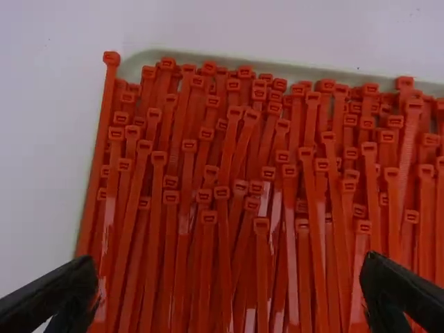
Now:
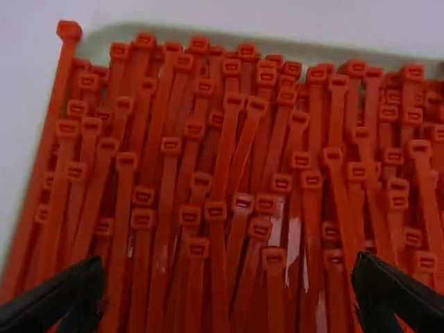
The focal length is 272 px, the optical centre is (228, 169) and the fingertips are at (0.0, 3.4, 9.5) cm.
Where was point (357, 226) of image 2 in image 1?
[320, 203]
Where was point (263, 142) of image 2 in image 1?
[256, 141]
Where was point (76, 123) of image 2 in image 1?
[122, 130]
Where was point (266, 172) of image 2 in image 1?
[258, 163]
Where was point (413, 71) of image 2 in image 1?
[370, 88]
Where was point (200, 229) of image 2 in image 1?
[210, 204]
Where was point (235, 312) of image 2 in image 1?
[235, 259]
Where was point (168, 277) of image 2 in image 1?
[189, 236]
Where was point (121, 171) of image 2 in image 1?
[155, 164]
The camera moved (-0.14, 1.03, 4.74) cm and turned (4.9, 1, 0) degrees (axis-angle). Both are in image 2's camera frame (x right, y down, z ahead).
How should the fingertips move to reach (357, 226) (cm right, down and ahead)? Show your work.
Match in image 1: (320, 203)
Lens distortion: small
With the camera's turn undone = (320, 203) rotated by (-4.9, -1, 0) degrees = (316, 227)
Disparity in x = 316 - 357 = -41 px
Pixels from centre = 316 - 228 = 88 px
Depth = (focal length · move right - pixels from centre · move ahead) / disparity = (272 · (-0.14) - 88 · 4.74) / (-41) = (-38.08 - 417.12) / (-41) = -455.2 / (-41) = 11.1 cm
Right of the camera = (x - centre x) · depth / focal length = (357 - 228) · 11.1 / 272 = 5.3 cm
Down from the camera = (y - centre y) · depth / focal length = (226 - 169) · 11.1 / 272 = 2.3 cm
From the fingertips = (right, down, depth) - fingertips = (5.3, 2.3, 11.1) - (0.0, 3.4, 9.5) = (5.3, -1.1, 1.6) cm
Between the fingers? no
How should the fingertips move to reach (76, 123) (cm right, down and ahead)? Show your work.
Match in image 1: (122, 130)
Lens distortion: small
With the camera's turn undone = (122, 130) rotated by (-4.9, -1, 0) degrees = (117, 153)
Disparity in x = 117 - 76 = 41 px
Pixels from centre = 117 - 228 = -111 px
Depth = (focal length · move right - pixels from centre · move ahead) / disparity = (272 · (-0.14) - (-111) · 4.74) / 41 = (-38.08 - (-526.14)) / 41 = 488.06 / 41 = 11.9 cm
Right of the camera = (x - centre x) · depth / focal length = (76 - 228) · 11.9 / 272 = -6.6 cm
Down from the camera = (y - centre y) · depth / focal length = (123 - 169) · 11.9 / 272 = -2.0 cm
From the fingertips = (right, down, depth) - fingertips = (-6.6, -2.0, 11.9) - (0.0, 3.4, 9.5) = (-6.6, -5.4, 2.4) cm
Between the fingers? no
